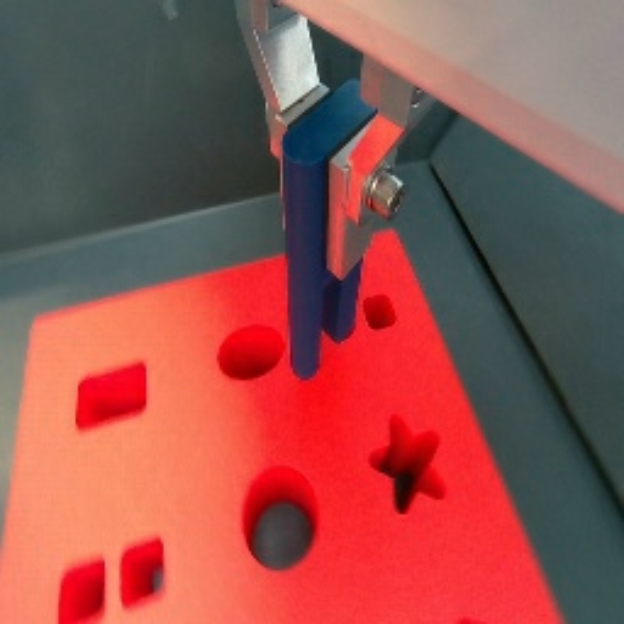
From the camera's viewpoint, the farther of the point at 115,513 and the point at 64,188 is the point at 64,188.
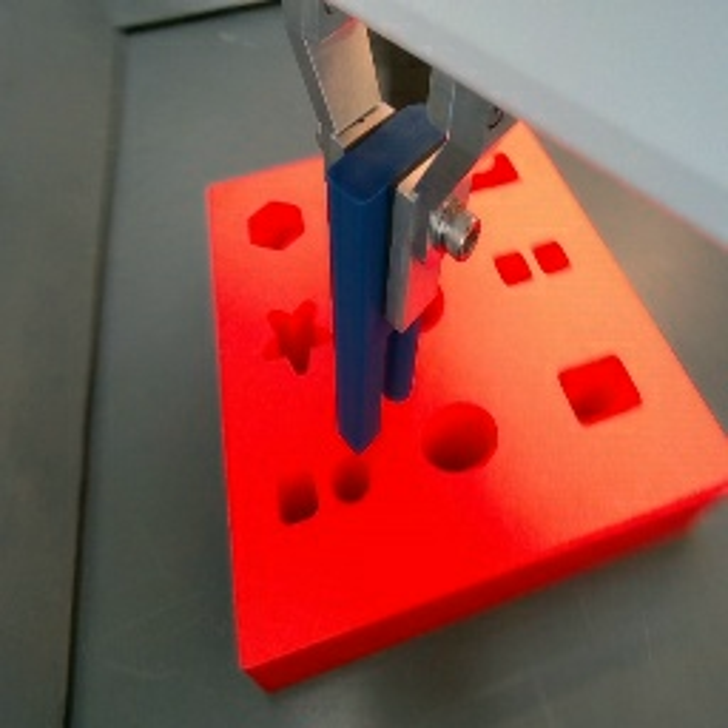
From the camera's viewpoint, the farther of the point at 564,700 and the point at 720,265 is the point at 720,265.
